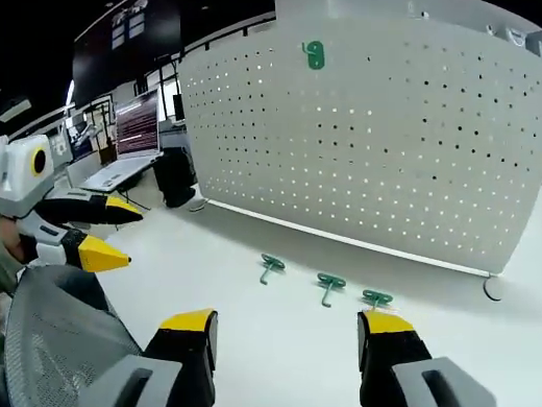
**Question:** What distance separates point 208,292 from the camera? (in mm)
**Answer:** 311mm

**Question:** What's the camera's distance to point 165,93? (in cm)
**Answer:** 473.9cm

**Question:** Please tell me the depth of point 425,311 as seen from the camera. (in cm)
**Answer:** 22.2cm

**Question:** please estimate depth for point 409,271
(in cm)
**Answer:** 29.2cm

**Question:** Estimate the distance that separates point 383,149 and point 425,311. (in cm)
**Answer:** 23.7cm

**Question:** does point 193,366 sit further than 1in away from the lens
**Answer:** yep

